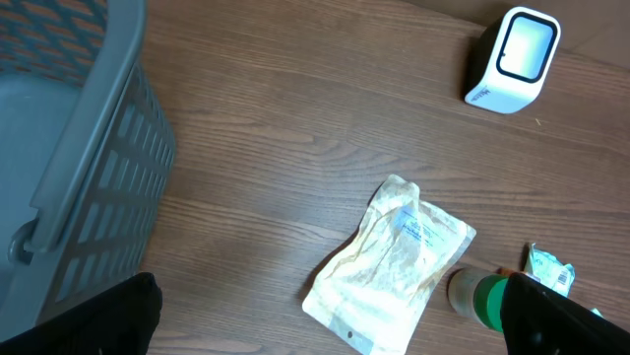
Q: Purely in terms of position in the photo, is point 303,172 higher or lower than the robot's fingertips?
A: Higher
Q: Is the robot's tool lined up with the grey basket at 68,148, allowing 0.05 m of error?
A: Nope
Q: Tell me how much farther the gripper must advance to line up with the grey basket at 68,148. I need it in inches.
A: Around 2.9 in
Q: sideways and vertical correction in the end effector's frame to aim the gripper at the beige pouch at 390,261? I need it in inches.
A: Right: 3.8 in, down: 8.3 in
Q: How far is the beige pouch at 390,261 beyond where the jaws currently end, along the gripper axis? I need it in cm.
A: Around 25.9 cm
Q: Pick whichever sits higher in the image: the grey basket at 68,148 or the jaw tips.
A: The grey basket at 68,148
